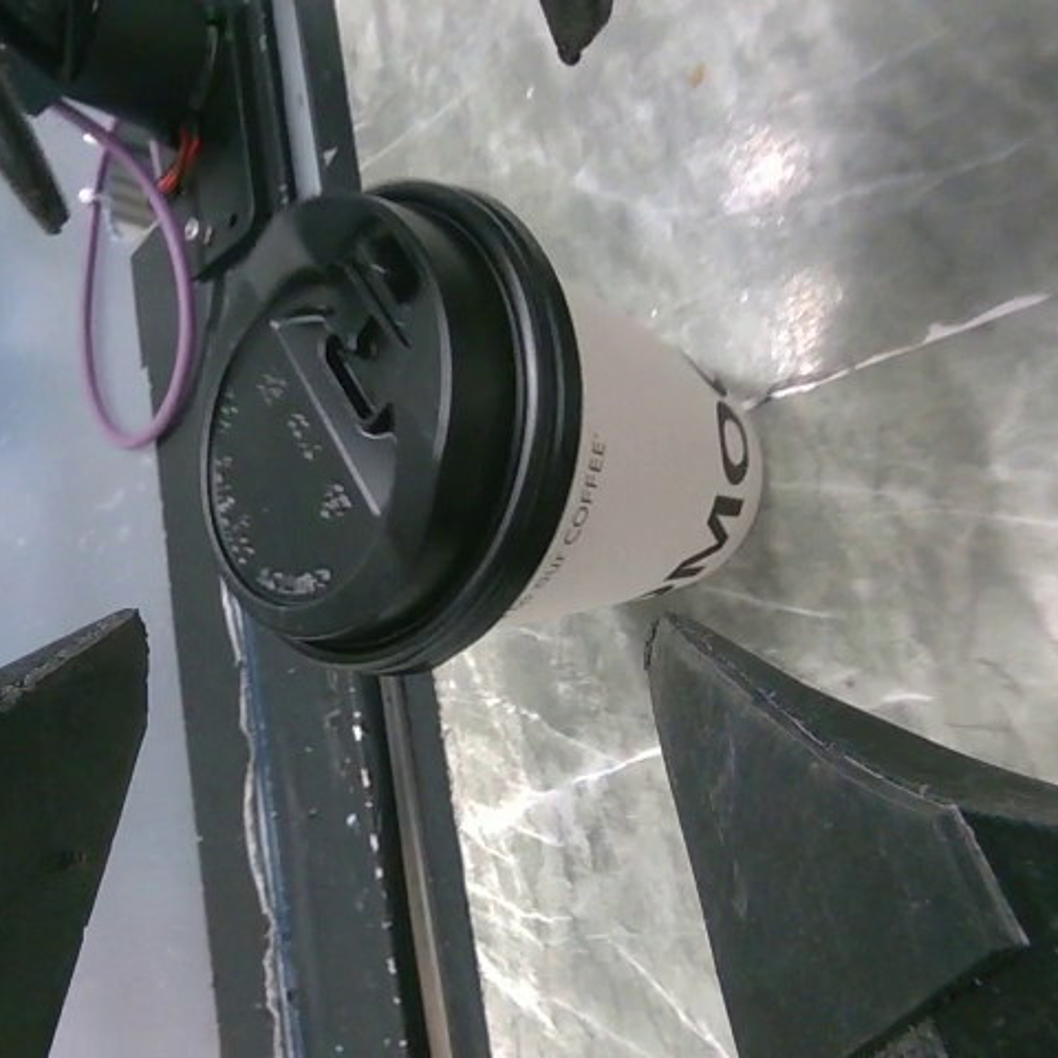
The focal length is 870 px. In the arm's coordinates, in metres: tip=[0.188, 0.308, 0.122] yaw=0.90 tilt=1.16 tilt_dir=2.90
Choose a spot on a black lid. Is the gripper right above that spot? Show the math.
Black lid: at (373, 397)
Spot straight below the gripper: (399, 631)
Gap right in the image ~ 0.002 m
Gap up in the image ~ 0.039 m
Image right, in the arm's axes = (cos(yaw), sin(yaw)) = (cos(0.90), sin(0.90)) = (0.622, 0.783)
Image up, in the arm's axes = (-sin(yaw), cos(yaw)) = (-0.783, 0.622)
Move = gap right * image right + gap up * image up = 0.002 * (0.622, 0.783) + 0.039 * (-0.783, 0.622) = (-0.029, 0.026) m
Target = tip + move = (0.188, 0.308) + (-0.029, 0.026) = (0.159, 0.334) m
Distance to move = sqrt((-0.029)**2 + 0.026**2) = 0.039 m
Lined up (within 0.02 m)? 0.039 >= 0.02, so no
